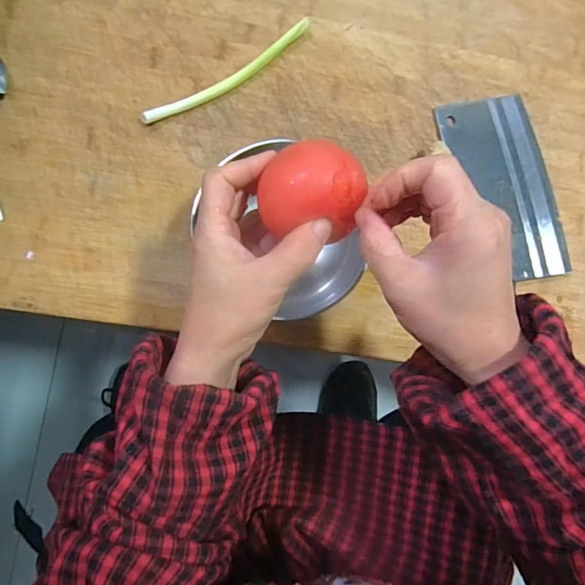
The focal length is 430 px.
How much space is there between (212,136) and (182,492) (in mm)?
308

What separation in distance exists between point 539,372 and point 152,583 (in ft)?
0.780

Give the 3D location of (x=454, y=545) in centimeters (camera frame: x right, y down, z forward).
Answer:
(13.3, 21.1, 37.5)

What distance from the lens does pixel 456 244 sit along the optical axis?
0.718 ft

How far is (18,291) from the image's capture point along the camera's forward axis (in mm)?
356

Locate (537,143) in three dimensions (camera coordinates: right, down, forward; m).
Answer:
(0.252, -0.155, 0.477)

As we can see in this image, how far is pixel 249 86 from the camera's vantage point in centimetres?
41.9

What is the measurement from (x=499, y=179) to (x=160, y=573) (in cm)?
45.1

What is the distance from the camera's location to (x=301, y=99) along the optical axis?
43.0 cm

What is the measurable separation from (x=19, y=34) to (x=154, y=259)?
9.60 inches

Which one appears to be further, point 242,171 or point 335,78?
point 335,78

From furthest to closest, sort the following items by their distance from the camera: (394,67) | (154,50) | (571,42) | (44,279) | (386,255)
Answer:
(571,42) > (394,67) > (154,50) > (44,279) > (386,255)

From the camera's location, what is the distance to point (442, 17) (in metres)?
0.477

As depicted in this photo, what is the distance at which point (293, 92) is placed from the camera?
429 millimetres

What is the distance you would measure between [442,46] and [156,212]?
1.130 feet

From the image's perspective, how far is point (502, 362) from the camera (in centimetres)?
23.5

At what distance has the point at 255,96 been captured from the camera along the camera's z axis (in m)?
0.419

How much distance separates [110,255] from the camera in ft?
1.226

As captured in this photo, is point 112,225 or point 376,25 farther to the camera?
point 376,25

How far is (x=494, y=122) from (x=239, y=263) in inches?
14.02

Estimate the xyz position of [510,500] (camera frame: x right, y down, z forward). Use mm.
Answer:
(126, 122, 265)

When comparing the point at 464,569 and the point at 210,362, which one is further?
the point at 464,569

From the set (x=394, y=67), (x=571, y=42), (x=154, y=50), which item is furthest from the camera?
(x=571, y=42)
